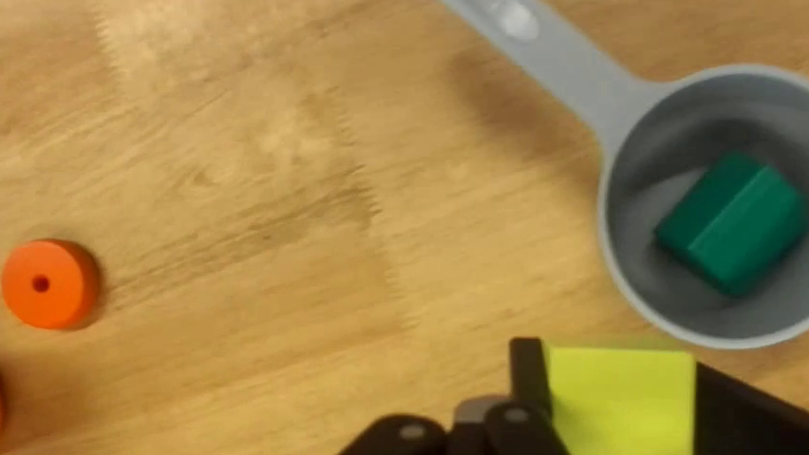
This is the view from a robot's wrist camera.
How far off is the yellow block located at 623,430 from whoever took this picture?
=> 15.0cm
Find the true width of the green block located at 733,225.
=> 4.3cm
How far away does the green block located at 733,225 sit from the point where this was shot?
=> 23.8cm
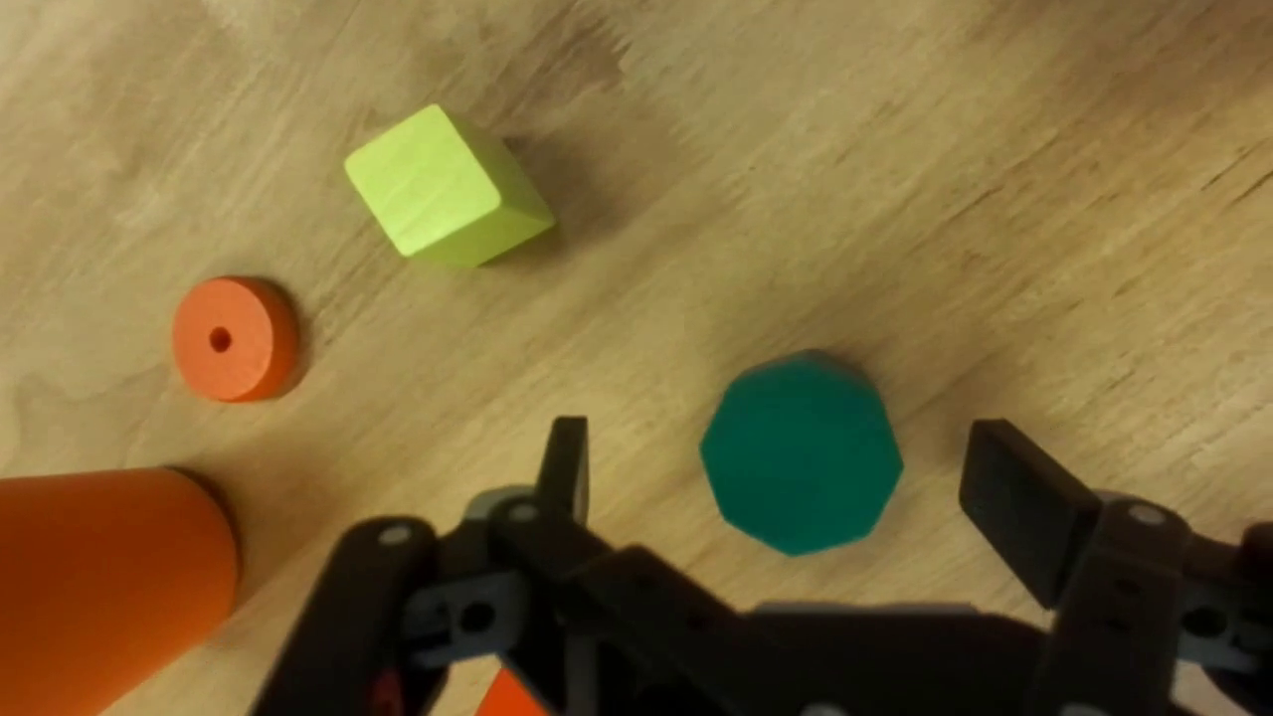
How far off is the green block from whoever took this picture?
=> 14.0cm
